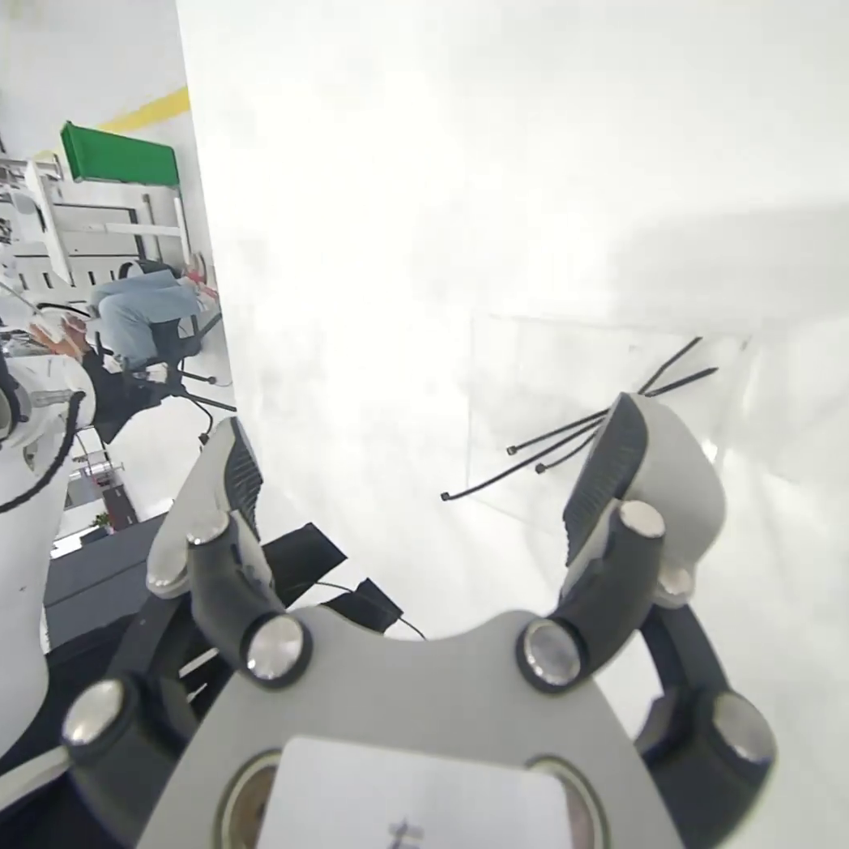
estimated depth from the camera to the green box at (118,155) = 188.0 centimetres.
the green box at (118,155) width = 24.4 centimetres.
